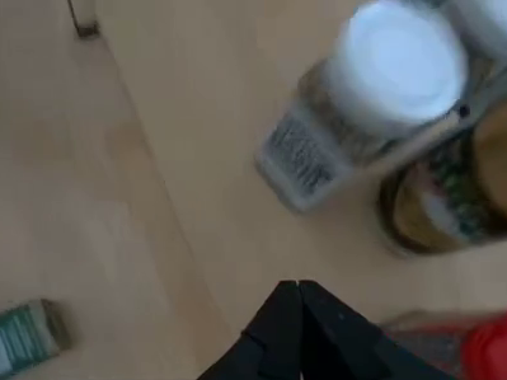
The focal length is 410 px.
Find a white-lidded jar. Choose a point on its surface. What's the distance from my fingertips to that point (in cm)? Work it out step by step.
Where the fingertips would meet: pixel (300, 299), depth ~ 10.9 cm
White-lidded jar: pixel (385, 87), depth ~ 13.1 cm
Forward = object depth - fingertip depth = 13.1 - 10.9 = 2.2 cm
Right of the fingertips ~ 2.9 cm
Down from the fingertips ~ -6.3 cm
Straight-line distance = sqrt(forward**2 + right**2 + down**2) = sqrt(2.2**2 + 2.9**2 + (-6.3)**2) = 7.3 cm
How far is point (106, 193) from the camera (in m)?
0.348
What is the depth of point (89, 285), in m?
0.330
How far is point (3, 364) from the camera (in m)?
0.266
